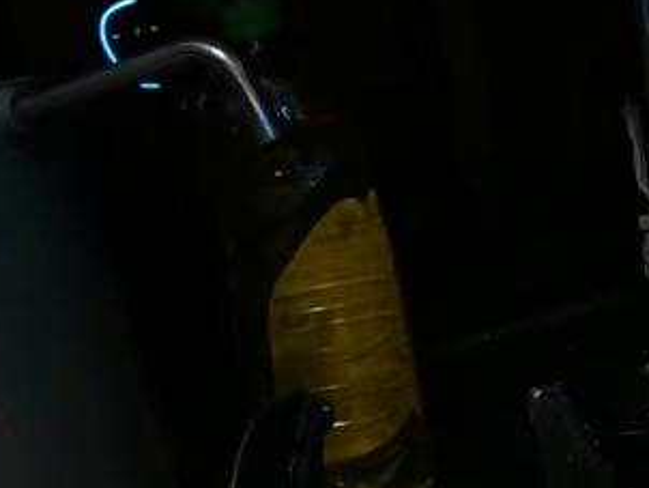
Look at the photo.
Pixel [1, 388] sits 0.350 meters from the camera.
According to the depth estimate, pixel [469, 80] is 0.511 meters from the camera.
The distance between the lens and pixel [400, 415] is 0.460 meters.
